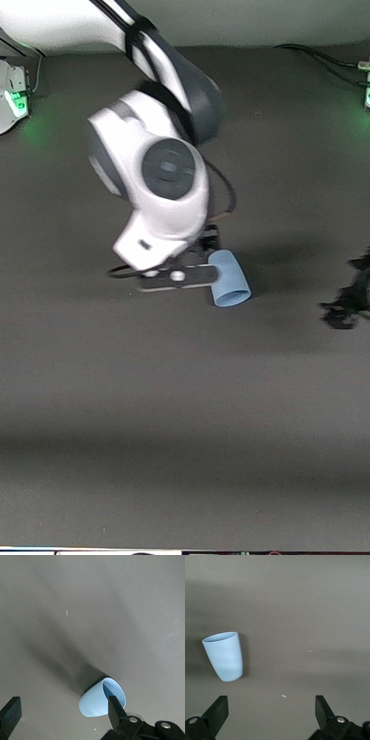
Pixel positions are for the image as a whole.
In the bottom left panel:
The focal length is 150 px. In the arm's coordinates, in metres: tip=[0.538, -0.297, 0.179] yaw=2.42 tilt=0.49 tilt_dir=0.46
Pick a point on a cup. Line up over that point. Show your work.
Cup: pixel (96, 703)
Going straight down, the gripper lands at: (86, 634)
Offset right in the image ~ 0.034 m
Offset up in the image ~ -0.134 m
Image right, in the arm's axes = (cos(yaw), sin(yaw)) = (cos(2.42), sin(2.42)) = (-0.751, 0.661)
Image up, in the arm's axes = (-sin(yaw), cos(yaw)) = (-0.661, -0.751)
Move = offset right * image right + offset up * image up = 0.034 * (-0.751, 0.661) + (-0.134) * (-0.661, -0.751) = (0.063, 0.123) m
Target = tip + move = (0.538, -0.297) + (0.063, 0.123) = (0.601, -0.174) m
Distance to move = sqrt(0.063**2 + 0.123**2) = 0.138 m
Lined up before the move (within 0.02 m)? 0.138 >= 0.02, so no
